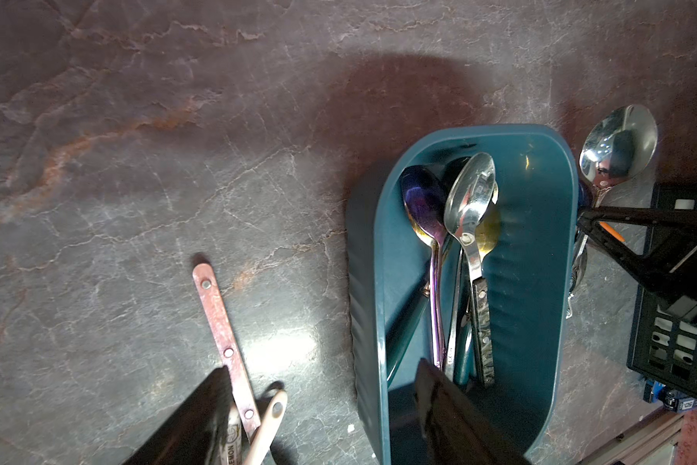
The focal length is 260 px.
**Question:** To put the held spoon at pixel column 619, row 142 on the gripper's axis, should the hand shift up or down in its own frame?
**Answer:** up

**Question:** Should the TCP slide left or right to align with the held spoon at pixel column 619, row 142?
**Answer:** right

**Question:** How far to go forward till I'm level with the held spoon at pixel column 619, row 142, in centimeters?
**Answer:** 19.9

